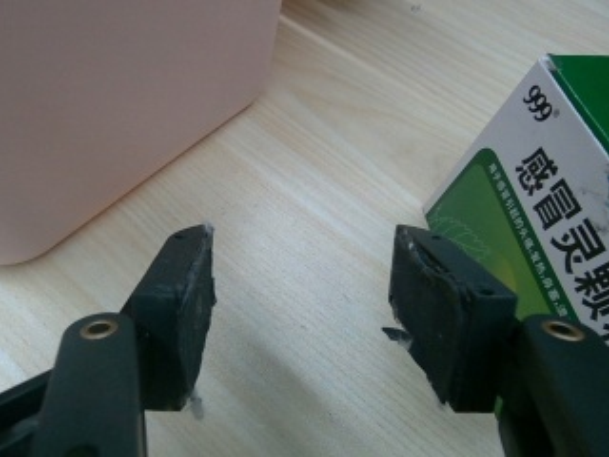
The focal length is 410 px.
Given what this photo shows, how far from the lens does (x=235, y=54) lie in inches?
6.10

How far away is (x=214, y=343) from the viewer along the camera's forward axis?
0.135m

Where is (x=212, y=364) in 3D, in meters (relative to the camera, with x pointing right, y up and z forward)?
(-0.030, -0.044, 0.131)

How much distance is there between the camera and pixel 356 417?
0.434 feet

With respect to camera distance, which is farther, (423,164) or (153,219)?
(423,164)

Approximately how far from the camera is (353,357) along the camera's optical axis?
14.3 centimetres

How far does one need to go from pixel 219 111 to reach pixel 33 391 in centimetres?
13.5

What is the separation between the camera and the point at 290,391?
0.132 m

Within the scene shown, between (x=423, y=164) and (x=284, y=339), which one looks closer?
(x=284, y=339)

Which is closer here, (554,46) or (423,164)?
(423,164)

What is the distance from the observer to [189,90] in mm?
146

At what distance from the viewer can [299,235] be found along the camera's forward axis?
16.4cm

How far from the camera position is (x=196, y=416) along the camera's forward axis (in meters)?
0.123

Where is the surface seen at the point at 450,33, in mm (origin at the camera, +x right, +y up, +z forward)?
(89, 120, 263)

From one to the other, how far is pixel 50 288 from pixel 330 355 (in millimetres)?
98

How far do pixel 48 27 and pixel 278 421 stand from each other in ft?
0.402

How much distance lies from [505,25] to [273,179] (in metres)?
0.210

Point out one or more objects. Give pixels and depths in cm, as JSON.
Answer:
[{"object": "green carton", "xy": [587, 200], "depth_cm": 10.9}]
